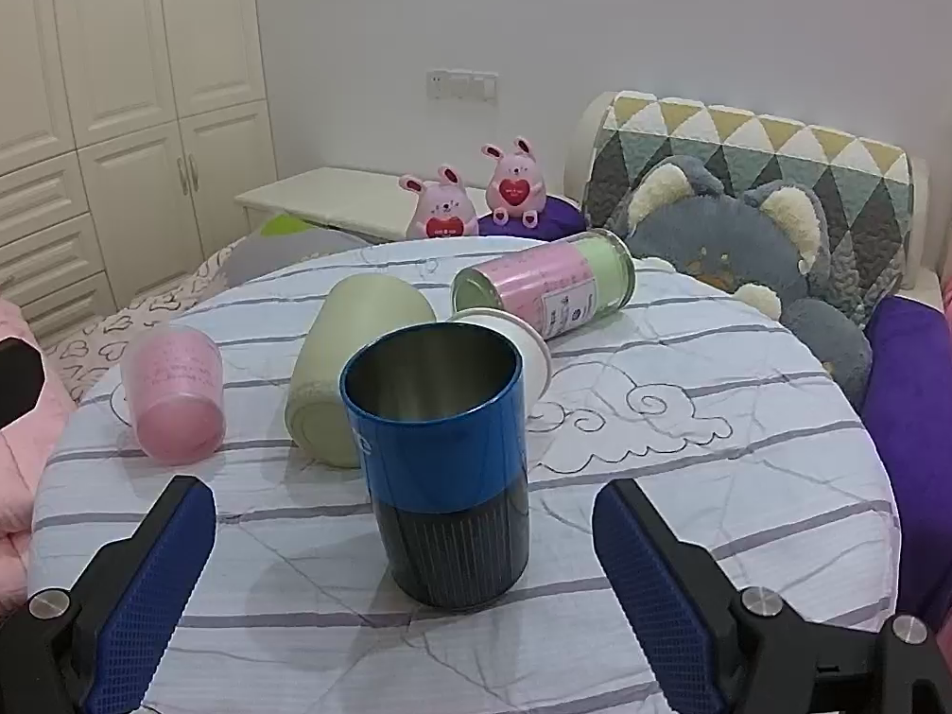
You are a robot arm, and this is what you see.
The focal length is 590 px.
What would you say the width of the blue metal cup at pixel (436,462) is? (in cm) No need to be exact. 6 cm.
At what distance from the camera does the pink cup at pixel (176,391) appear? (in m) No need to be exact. 0.31 m.
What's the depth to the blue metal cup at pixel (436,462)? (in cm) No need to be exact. 19 cm.
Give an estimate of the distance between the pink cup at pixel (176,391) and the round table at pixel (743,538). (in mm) 308 mm.
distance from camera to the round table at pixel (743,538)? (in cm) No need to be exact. 24 cm.
